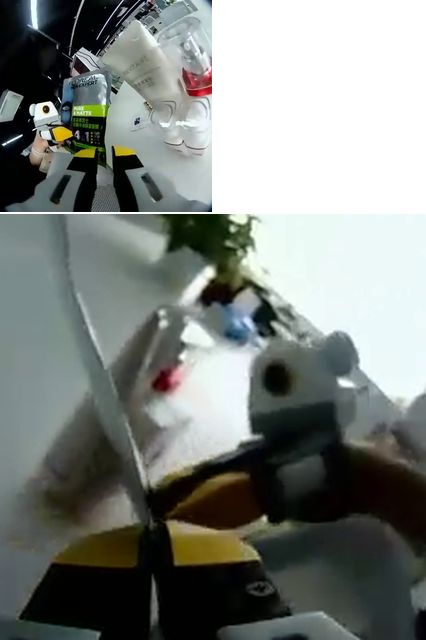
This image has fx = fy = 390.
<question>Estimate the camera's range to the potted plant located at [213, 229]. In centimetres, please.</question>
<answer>102.5 centimeters.</answer>
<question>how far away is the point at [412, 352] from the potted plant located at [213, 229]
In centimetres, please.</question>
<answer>170.0 centimeters.</answer>
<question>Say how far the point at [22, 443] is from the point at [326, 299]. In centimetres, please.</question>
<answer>224.7 centimeters.</answer>
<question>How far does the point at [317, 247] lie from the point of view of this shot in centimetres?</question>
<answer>215.8 centimeters.</answer>
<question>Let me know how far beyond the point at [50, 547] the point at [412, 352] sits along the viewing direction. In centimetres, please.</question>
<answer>190.9 centimeters.</answer>
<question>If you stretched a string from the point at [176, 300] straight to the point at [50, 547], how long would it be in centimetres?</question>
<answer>85.3 centimeters.</answer>
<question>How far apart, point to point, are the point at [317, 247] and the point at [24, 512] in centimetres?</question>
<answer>235.4 centimeters.</answer>
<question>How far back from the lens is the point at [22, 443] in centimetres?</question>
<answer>30.9 centimeters.</answer>
